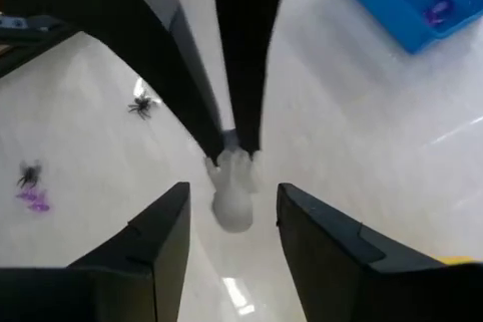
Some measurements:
Sharing only one half of the picture, right or left, which half would mostly leave out the blue basket near <396, 8>? -> Left.
Which side edge of the frame is the black spider near <30, 172> closest to: right or left? -> Left.
Which vertical line of a 3x3 composition grid lies closer to the blue basket near <396, 8>: right or left? -> Right.
